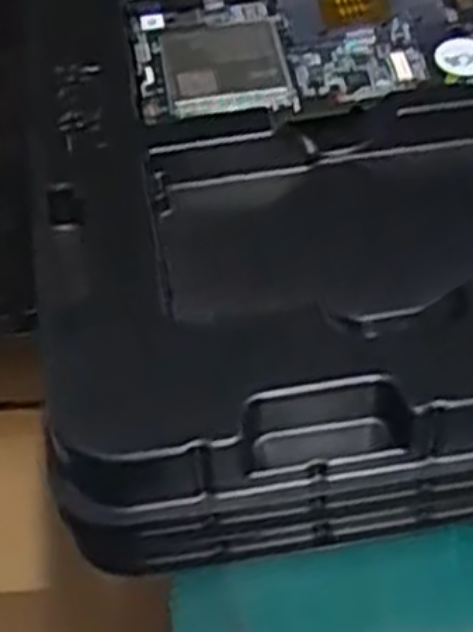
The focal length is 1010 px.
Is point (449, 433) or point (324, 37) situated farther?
point (324, 37)

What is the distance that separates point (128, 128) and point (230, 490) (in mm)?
133

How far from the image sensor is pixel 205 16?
1.243ft

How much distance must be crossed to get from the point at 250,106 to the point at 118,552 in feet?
0.51

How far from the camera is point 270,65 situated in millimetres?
352

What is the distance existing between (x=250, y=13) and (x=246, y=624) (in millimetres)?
221

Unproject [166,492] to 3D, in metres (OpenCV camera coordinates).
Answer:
(-0.018, 0.045, 0.261)

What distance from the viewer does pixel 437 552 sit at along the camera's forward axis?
0.927 feet

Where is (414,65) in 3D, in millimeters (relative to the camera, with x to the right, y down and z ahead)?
(62, -87, 352)

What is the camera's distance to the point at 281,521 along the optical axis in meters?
0.28

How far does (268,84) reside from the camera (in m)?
0.35

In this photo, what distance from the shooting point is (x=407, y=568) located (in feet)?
0.92

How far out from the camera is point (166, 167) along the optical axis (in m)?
0.33

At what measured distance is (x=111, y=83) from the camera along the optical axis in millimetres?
347

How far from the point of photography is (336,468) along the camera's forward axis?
266 mm

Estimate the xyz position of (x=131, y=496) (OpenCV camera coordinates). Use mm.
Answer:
(-27, 47, 262)

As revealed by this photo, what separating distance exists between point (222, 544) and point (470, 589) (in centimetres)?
7.0

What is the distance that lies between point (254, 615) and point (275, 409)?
0.06 meters
